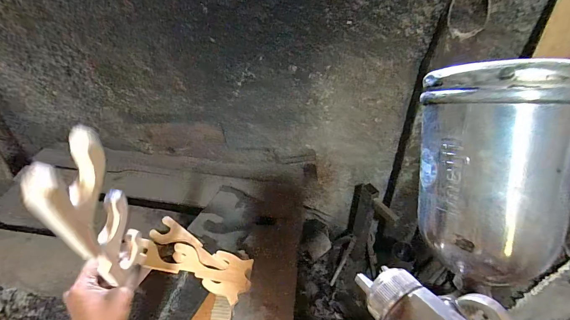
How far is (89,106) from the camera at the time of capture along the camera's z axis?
1271mm

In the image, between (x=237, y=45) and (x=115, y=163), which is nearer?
(x=237, y=45)

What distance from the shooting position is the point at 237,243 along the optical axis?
827mm

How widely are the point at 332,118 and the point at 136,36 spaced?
773 mm

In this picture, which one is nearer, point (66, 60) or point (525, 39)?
point (525, 39)

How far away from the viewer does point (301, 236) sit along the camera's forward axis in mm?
1522

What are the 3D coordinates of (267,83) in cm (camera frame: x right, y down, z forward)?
(-6.4, -28.4, 114.2)

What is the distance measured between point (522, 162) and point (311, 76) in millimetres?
981

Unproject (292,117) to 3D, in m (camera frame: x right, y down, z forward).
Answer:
(0.031, -0.167, 1.229)

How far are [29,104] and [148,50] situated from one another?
660 millimetres

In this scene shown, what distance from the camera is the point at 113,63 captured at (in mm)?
1161

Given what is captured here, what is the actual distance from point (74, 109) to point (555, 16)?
1684 mm

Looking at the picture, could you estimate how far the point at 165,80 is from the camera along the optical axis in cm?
119.0

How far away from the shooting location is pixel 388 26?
0.952 metres

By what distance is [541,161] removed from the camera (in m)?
0.164

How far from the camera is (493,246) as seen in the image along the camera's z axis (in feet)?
0.574

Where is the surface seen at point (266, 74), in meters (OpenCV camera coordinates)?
(-0.068, -0.309, 1.123)

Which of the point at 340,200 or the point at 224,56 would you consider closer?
the point at 224,56

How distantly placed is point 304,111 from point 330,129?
0.462ft

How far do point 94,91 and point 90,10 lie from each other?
320 mm

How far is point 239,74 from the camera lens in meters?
1.138

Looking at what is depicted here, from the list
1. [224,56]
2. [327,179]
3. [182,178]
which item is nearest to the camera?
[224,56]

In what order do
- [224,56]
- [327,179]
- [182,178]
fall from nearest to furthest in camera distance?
[224,56] → [182,178] → [327,179]
